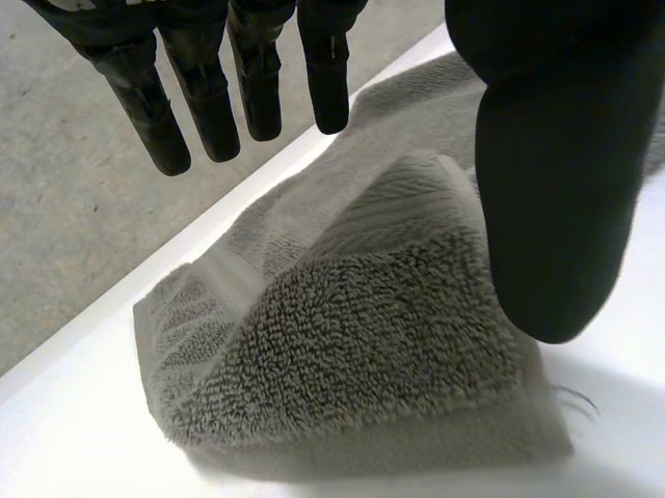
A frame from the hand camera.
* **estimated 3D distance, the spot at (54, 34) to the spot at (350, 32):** 46.3 cm
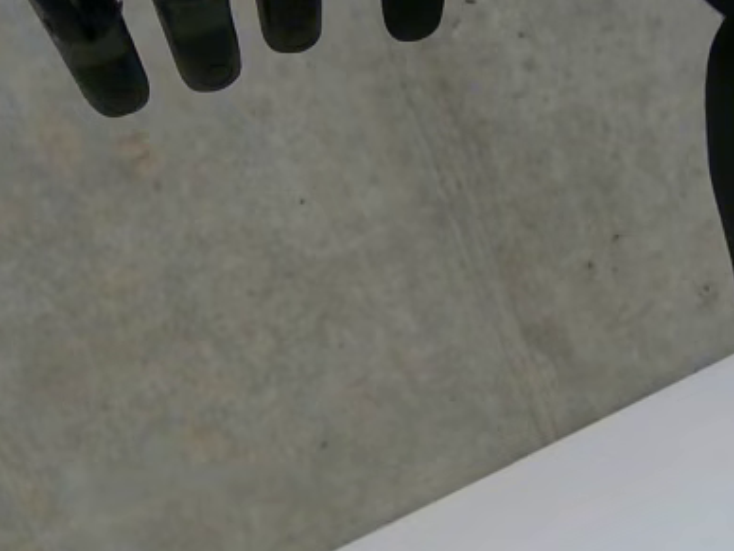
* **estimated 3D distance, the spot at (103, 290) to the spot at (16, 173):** 11.7 cm
